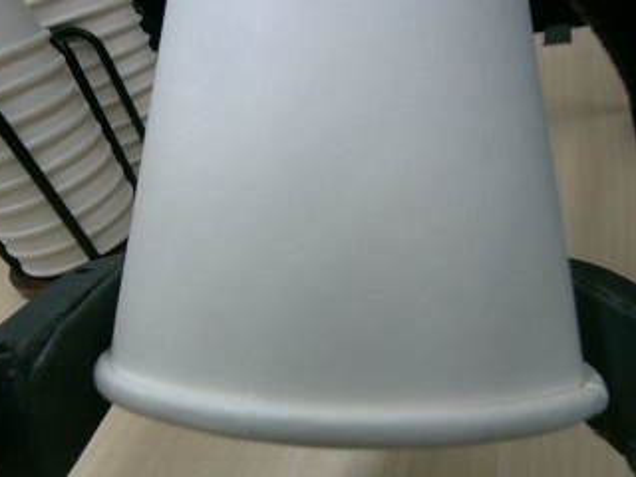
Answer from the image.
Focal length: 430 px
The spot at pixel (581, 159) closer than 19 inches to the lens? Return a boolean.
True
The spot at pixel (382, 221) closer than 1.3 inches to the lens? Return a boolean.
False
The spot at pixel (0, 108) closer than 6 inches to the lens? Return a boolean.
False
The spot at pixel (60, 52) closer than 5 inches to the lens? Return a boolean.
False
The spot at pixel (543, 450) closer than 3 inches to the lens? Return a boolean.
False
